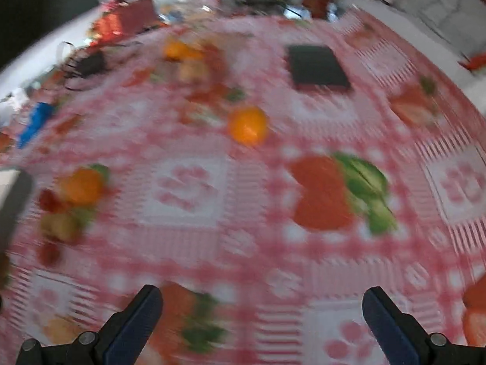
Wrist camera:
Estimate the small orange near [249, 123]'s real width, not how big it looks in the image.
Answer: 3.4 cm
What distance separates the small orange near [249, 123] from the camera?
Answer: 18.9 cm
